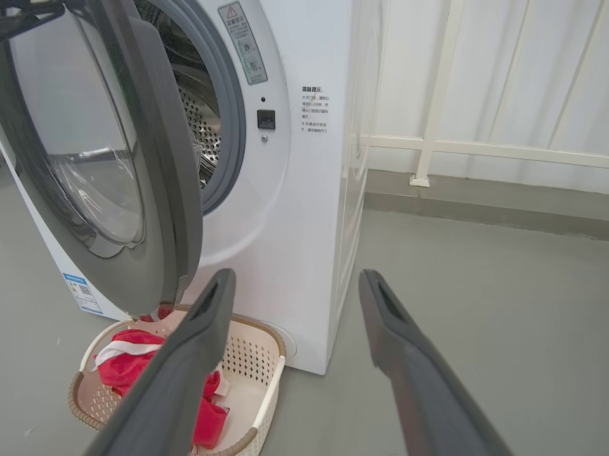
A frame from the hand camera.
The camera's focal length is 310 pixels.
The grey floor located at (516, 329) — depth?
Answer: It's 72.7 centimeters away.
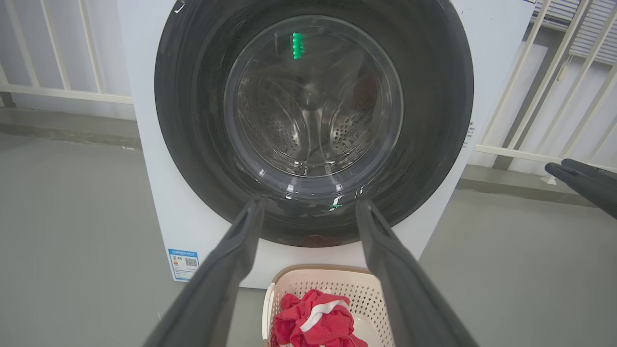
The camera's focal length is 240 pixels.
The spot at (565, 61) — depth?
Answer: It's 117.7 centimeters away.
